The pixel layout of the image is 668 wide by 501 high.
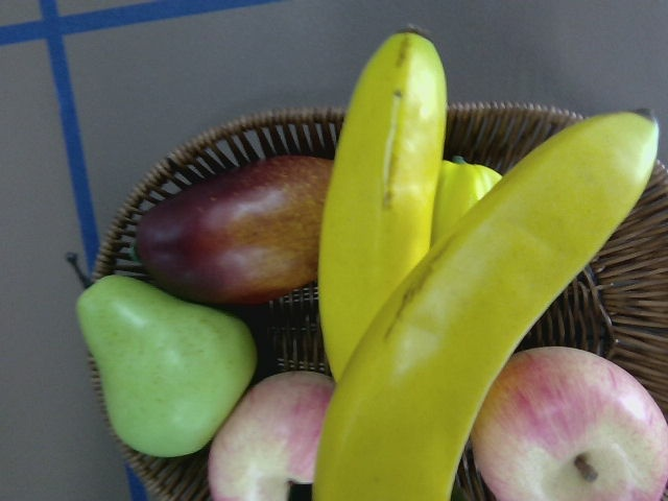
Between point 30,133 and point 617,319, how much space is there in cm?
33.9

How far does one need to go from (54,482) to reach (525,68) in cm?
36.8

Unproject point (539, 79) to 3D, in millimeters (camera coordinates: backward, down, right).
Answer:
(-254, -89, 108)

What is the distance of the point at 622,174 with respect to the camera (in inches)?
5.26

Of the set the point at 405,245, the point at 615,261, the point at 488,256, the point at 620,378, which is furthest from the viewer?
the point at 615,261

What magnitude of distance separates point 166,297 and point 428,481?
142 millimetres

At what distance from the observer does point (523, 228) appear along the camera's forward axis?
0.432 ft

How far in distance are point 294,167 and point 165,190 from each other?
0.07m

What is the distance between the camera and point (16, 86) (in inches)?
10.68

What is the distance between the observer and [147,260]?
21.5 centimetres

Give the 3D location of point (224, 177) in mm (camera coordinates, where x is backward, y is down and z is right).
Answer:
(-215, -32, -49)

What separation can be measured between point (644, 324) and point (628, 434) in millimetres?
79

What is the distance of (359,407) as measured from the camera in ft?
0.41

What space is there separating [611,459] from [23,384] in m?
0.32

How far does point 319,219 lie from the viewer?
206 millimetres

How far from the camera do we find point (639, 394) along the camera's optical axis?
19.4 centimetres

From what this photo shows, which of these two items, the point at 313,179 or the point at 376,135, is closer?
the point at 376,135

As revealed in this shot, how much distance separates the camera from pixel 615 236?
0.797 feet

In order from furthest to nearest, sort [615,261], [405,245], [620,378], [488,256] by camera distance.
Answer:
1. [615,261]
2. [620,378]
3. [405,245]
4. [488,256]

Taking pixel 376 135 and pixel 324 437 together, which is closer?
pixel 324 437

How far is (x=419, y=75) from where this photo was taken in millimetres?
182

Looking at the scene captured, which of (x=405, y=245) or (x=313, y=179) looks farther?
(x=313, y=179)

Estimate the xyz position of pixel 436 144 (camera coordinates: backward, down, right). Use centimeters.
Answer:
(-18.7, -4.1, 4.0)
